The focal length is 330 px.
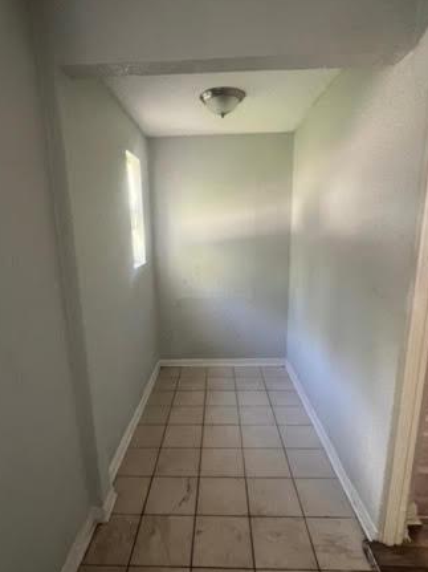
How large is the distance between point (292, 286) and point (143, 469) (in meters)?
2.06

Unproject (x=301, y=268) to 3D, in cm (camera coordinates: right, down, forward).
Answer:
(73, -13, 287)

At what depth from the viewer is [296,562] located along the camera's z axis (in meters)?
1.38

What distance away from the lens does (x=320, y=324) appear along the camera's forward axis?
233 centimetres

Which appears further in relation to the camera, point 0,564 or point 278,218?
point 278,218

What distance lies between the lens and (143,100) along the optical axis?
224 cm

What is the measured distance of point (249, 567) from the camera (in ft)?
4.43

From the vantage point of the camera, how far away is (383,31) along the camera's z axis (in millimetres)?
1258

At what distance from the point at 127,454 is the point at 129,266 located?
1.27 m

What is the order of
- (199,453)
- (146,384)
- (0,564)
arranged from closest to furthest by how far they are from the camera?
1. (0,564)
2. (199,453)
3. (146,384)

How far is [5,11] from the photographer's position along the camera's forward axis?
1.11m

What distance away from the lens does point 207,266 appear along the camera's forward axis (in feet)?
10.9

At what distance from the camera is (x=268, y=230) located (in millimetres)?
3261

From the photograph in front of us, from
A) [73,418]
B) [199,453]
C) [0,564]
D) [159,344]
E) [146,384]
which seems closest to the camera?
[0,564]

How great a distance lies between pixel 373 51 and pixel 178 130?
6.51ft

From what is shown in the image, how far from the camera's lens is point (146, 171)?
3.10 metres

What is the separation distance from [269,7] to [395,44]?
46 cm

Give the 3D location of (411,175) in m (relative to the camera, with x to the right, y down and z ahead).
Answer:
(0.71, -0.39, 1.27)

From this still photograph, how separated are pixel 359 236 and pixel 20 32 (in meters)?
1.60

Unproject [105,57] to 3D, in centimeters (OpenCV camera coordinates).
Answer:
(-40, -82, 127)

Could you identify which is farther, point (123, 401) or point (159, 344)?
point (159, 344)

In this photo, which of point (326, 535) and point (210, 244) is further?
point (210, 244)

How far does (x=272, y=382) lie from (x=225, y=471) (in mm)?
1276
